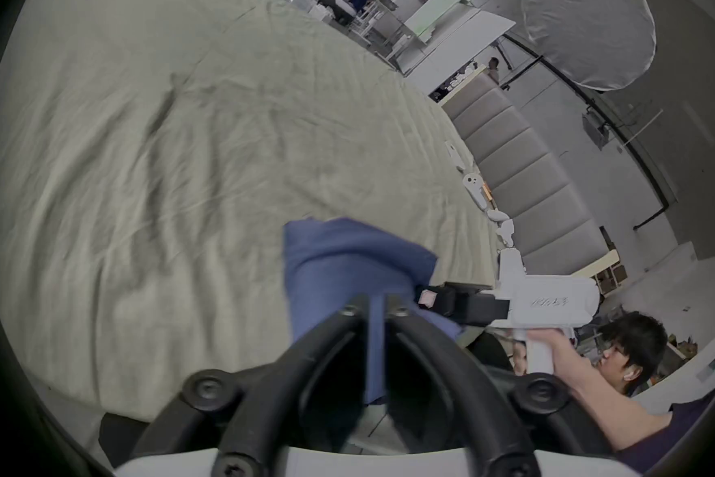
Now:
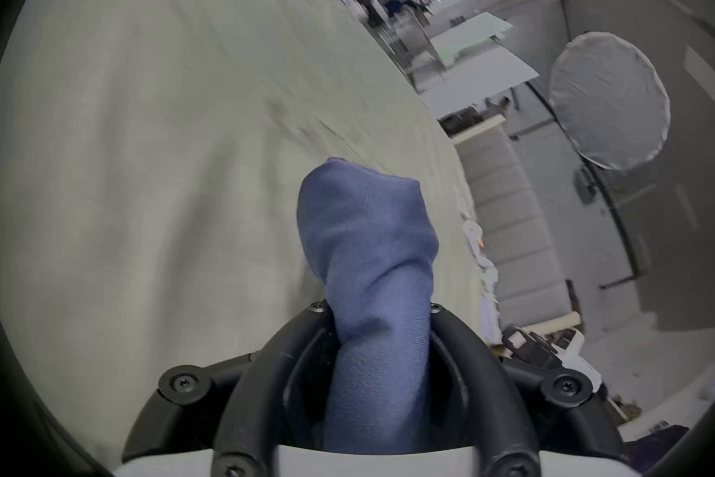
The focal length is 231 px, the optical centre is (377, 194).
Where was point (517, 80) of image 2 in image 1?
[496, 34]
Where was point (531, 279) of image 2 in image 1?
[556, 223]
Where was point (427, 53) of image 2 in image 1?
[404, 35]
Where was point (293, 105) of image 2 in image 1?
[197, 68]
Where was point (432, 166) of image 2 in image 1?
[404, 119]
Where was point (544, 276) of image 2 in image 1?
[569, 217]
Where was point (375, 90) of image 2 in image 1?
[315, 54]
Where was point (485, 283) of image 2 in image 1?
[503, 238]
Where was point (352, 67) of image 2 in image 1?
[282, 38]
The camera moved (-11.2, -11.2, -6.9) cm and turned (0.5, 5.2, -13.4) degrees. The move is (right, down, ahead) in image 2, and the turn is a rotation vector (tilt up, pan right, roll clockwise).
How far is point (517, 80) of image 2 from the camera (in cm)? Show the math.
Match in image 1: (496, 34)
Lens distortion: too large to triangulate
Depth by eye ≈ 237.4 cm
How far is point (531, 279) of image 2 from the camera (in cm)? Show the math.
Match in image 1: (556, 223)
Lens distortion: too large to triangulate
Depth by eye ≈ 85.3 cm
